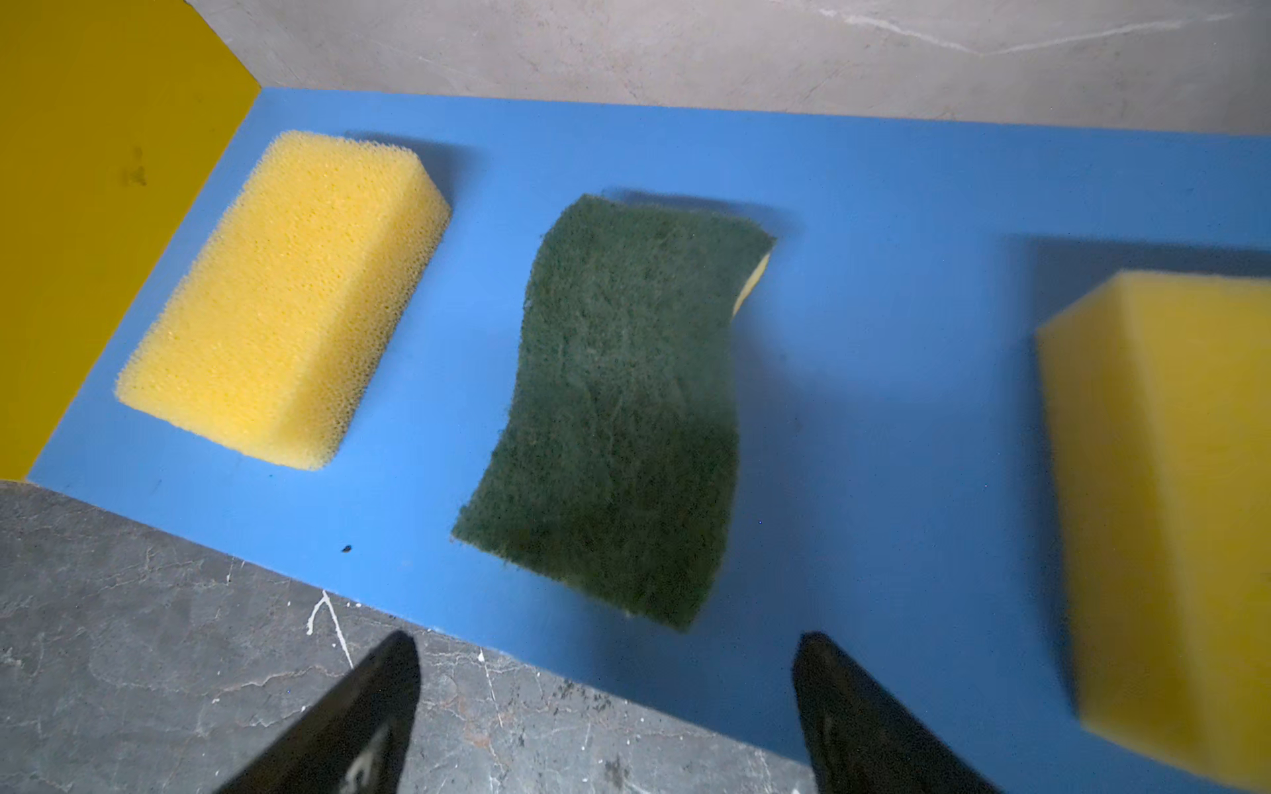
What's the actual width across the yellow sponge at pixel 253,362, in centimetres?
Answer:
7.4 centimetres.
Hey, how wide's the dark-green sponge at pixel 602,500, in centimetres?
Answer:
6.5 centimetres.
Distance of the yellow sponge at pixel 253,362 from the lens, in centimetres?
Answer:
14.4 centimetres.
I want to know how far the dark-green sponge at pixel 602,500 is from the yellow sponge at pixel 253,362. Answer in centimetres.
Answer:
12.1 centimetres.
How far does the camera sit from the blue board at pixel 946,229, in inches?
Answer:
5.9 inches.
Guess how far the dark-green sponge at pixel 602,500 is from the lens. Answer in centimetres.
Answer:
11.7 centimetres.
